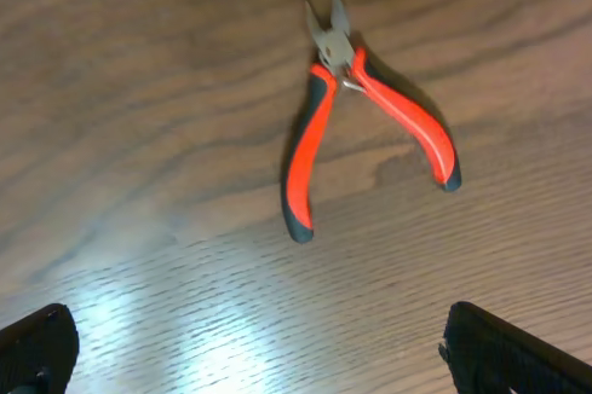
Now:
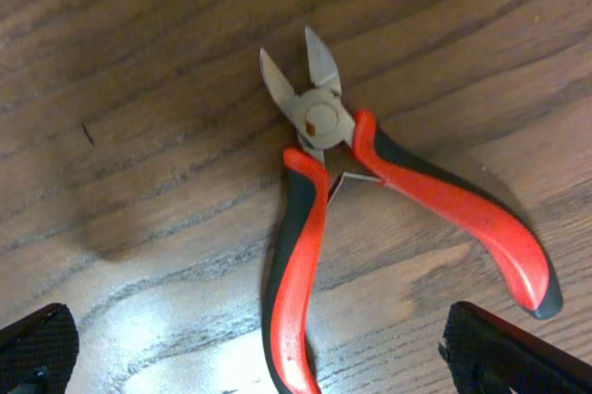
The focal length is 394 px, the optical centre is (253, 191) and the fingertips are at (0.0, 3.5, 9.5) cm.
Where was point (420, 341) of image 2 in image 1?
[376, 206]
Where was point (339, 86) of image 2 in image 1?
[348, 31]
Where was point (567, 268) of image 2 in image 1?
[466, 170]
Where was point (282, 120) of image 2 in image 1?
[311, 48]
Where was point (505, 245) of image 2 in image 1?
[434, 143]
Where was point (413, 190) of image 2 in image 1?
[386, 97]
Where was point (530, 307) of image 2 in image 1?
[442, 181]
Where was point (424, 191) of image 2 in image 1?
[392, 100]
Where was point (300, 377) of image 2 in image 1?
[304, 213]
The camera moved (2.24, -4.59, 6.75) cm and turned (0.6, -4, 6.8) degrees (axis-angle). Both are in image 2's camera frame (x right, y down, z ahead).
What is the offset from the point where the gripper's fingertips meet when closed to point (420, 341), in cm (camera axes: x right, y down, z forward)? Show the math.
In image 1: (376, 206)
Lens distortion: small
With the camera's turn undone = (376, 206) rotated by (-0.6, 4, -6.8) degrees = (408, 194)
Disparity in y = 194 − 341 = -147 px
Pixels from centre = 194 − 191 = 3 px
Depth = (focal length × move down − pixels from centre × move ahead) ÷ disparity = (394 × (-4.59) − 3 × 6.75) ÷ (-147) = (-1808.46 − 20.25) ÷ (-147) = -1828.71 ÷ (-147) = 12.4 cm
Right of the camera = (x − centre x) × depth ÷ focal length = (420 − 253) × 12.4 ÷ 394 = 5.3 cm
Down from the camera = (y − centre y) × depth ÷ focal length = (341 − 191) × 12.4 ÷ 394 = 4.7 cm
Offset = (right, down, depth) − fingertips = (5.3, 4.7, 12.4) − (0.0, 3.5, 9.5) = (5.3, 1.2, 2.9) cm
If I closed now, would that point be between the fingertips? no
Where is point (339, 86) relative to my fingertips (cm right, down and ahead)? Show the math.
In image 1: (348, 31)
Lens distortion: small
With the camera's turn undone = (348, 31) rotated by (-0.6, 4, -6.8) degrees = (357, 21)
Disparity in y = 21 − 86 = -65 px
Pixels from centre = 21 − 191 = -170 px
Depth = (focal length × move down − pixels from centre × move ahead) ÷ disparity = (394 × (-4.59) − (-170) × 6.75) ÷ (-65) = (-1808.46 − (-1147.5)) ÷ (-65) = -660.96 ÷ (-65) = 10.2 cm
Right of the camera = (x − centre x) × depth ÷ focal length = (339 − 253) × 10.2 ÷ 394 = 2.2 cm
Down from the camera = (y − centre y) × depth ÷ focal length = (86 − 191) × 10.2 ÷ 394 = -2.7 cm
Offset = (right, down, depth) − fingertips = (2.2, -2.7, 10.2) − (0.0, 3.5, 9.5) = (2.2, -6.2, 0.7) cm
If I closed now, would that point be between the fingertips? no
